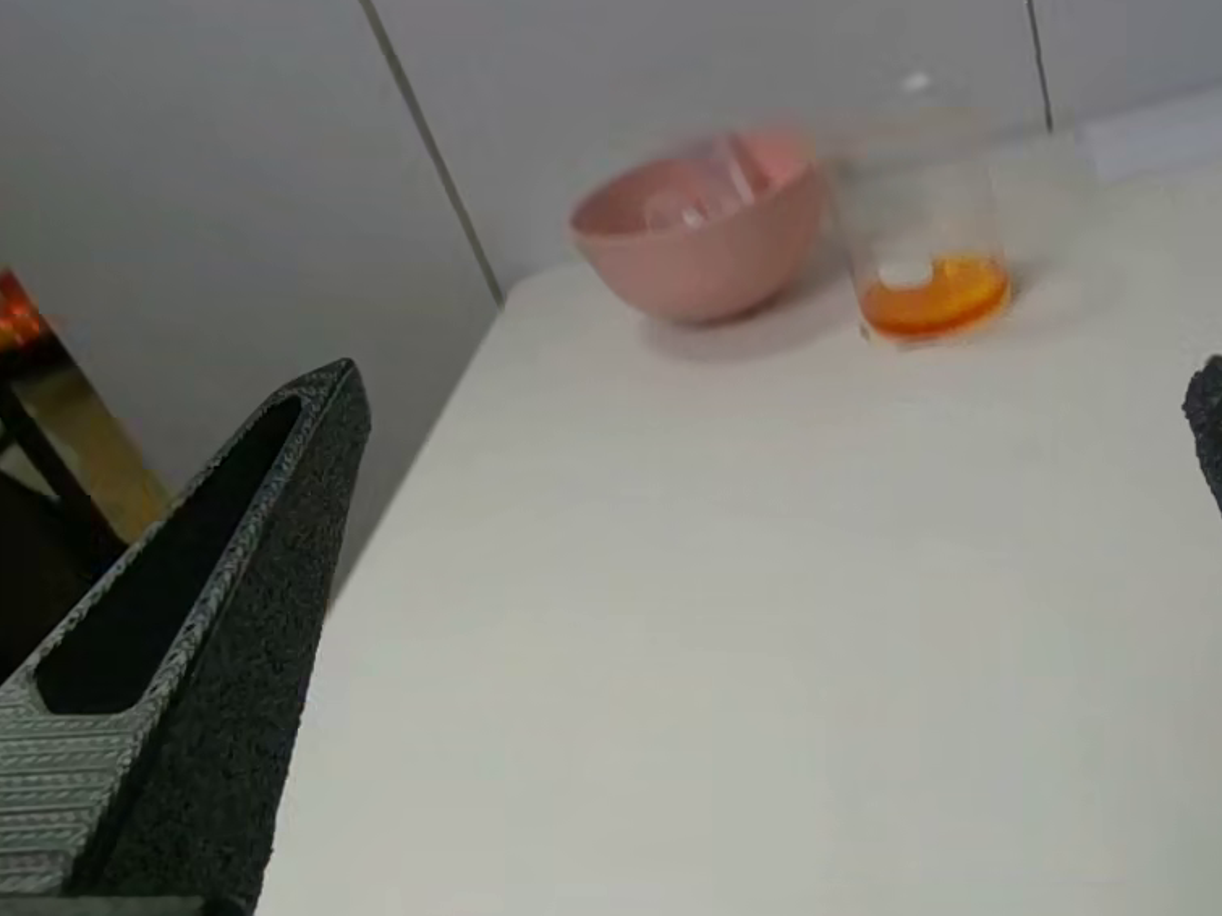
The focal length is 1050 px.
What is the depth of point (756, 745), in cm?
32.6
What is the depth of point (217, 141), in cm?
74.6
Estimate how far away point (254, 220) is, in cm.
78.4
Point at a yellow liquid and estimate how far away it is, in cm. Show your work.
Position in the image: (967, 287)
Endpoints: (867, 321), (1007, 274)
Apparent size = sqrt((1007 - 867)**2 + (321 - 274)**2) = 148 px
Actual size ~ 6.9 cm
Distance = focal length * actual size / apparent size = 1050 * 6.9 / 148 = 49.0 cm
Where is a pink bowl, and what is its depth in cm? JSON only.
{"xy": [693, 274], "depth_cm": 54.5}
